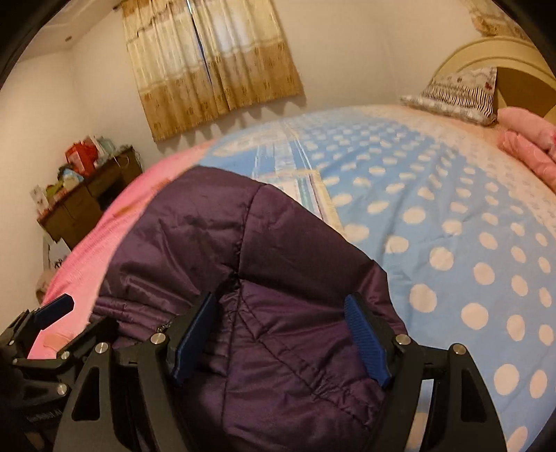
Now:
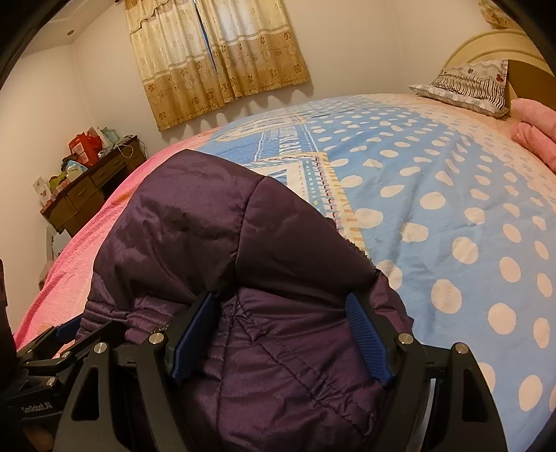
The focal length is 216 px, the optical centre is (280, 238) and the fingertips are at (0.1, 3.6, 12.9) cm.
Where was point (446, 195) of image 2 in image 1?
[426, 209]
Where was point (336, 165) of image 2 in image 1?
[329, 184]
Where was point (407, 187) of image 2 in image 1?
[392, 203]
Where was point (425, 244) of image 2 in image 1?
[405, 255]
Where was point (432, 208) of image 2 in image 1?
[413, 222]
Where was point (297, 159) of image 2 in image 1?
[292, 178]
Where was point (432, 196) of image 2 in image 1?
[414, 211]
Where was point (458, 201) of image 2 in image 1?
[438, 215]
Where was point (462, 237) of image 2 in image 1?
[439, 247]
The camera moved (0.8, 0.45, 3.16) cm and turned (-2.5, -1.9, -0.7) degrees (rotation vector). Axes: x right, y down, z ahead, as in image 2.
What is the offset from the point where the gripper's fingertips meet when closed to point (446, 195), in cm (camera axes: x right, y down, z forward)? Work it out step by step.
In image 1: (426, 209)
Lens distortion: too large to triangulate
Depth ≈ 17.8 cm
Right of the camera ≈ 17.9 cm
Down from the camera ≈ -4.7 cm
From the fingertips = (right, down, depth) - fingertips = (17.9, -4.7, 17.8) - (0.1, 3.6, 12.9) = (17.8, -8.3, 4.9) cm
If I closed now, would that point be between the fingertips? no
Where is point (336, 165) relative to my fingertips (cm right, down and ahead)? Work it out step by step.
In image 1: (329, 184)
Lens distortion: small
Corrected for the turn = (329, 184) rotated by (2.5, 1.9, 0.7) degrees = (338, 174)
Shift in y = 174 - 165 = 9 px, too small to triangulate
Depth ≈ 27.8 cm
Right of the camera ≈ 7.8 cm
Down from the camera ≈ -10.1 cm
From the fingertips = (right, down, depth) - fingertips = (7.8, -10.1, 27.8) - (0.1, 3.6, 12.9) = (7.7, -13.7, 14.9) cm
If I closed now, would that point be between the fingertips? no
